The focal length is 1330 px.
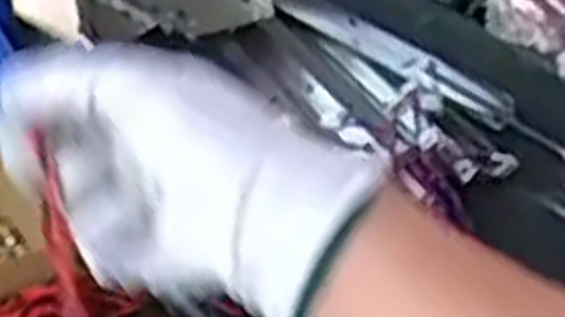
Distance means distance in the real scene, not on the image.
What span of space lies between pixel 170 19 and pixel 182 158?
462mm

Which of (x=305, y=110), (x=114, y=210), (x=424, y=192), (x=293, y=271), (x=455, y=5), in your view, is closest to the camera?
(x=293, y=271)

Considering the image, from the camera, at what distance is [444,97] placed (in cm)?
81.7

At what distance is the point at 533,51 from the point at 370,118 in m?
0.128

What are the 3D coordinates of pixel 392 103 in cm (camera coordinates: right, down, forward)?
(6.6, -3.3, 80.7)

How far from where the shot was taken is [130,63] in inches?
18.82

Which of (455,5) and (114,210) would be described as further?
(455,5)

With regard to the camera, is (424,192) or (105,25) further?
(105,25)

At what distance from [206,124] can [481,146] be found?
1.119ft

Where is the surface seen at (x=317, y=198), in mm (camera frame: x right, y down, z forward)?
(12, 13, 448)

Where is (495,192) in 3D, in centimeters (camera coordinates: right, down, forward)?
(12.0, 1.9, 77.2)

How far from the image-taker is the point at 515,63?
890 millimetres

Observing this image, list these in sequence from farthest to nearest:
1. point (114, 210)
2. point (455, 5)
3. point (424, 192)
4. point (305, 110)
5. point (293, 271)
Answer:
1. point (455, 5)
2. point (305, 110)
3. point (424, 192)
4. point (114, 210)
5. point (293, 271)

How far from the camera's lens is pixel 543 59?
857 millimetres

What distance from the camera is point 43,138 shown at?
484 millimetres

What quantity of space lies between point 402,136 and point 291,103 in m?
0.108

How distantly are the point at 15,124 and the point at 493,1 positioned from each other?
52.0 cm

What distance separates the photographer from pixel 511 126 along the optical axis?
78.1 centimetres

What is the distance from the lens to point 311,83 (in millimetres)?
866

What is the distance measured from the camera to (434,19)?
95.9cm

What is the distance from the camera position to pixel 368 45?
0.878 meters

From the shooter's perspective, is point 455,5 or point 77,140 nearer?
point 77,140

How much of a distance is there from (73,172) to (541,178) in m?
0.352
